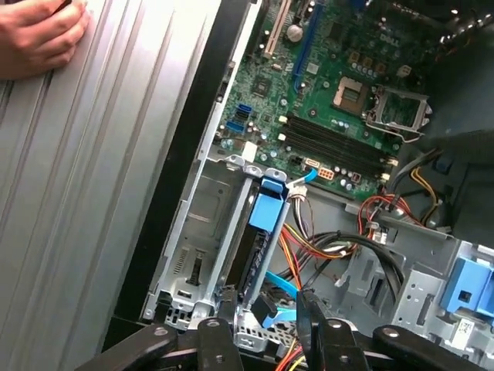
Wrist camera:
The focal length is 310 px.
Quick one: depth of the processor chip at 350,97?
Approximately 15.2 inches.
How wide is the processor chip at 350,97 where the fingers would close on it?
Approximately 1.5 inches.
